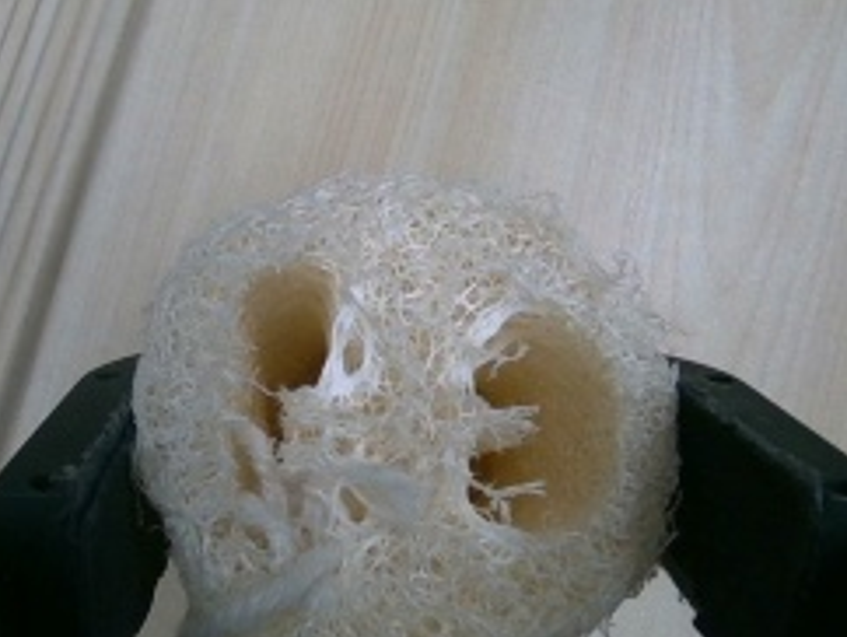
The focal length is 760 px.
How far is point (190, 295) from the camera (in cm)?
8.4
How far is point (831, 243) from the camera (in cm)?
16.9
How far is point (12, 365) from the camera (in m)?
0.158
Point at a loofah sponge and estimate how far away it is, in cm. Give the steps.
Location: (404, 383)
Endpoints: (138, 448), (673, 448)
Span in the image = 673 - 138 = 535 px
Real span ~ 5.9 cm
Distance = focal length * real span / span in the image = 760 * 5.9 / 535 = 8.4 cm
